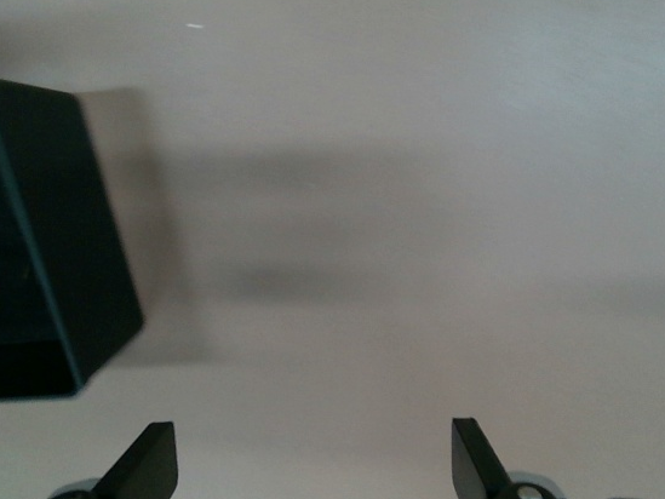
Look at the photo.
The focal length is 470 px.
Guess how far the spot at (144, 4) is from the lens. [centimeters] 36.9 cm
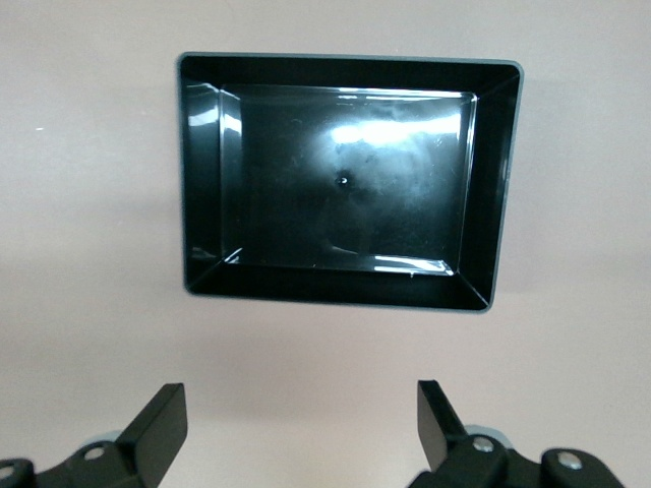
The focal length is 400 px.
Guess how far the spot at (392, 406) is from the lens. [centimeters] 53.8 cm
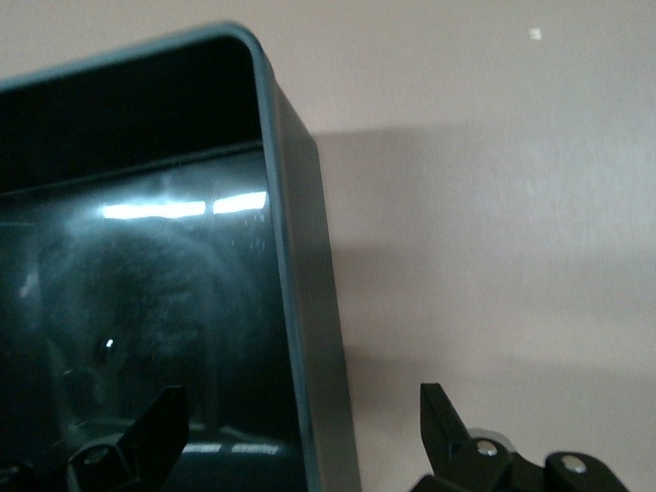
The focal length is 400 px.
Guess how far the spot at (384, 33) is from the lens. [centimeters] 21.1 cm
